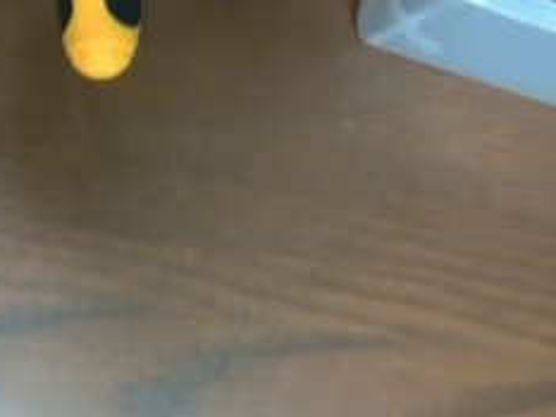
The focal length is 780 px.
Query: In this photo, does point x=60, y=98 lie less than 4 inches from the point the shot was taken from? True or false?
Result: False.
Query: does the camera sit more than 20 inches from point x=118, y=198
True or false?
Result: False.
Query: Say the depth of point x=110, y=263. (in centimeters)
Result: 28.3
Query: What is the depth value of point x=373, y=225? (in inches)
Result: 12.2
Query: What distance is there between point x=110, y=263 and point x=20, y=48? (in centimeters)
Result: 8.6
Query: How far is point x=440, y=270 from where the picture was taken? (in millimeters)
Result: 316
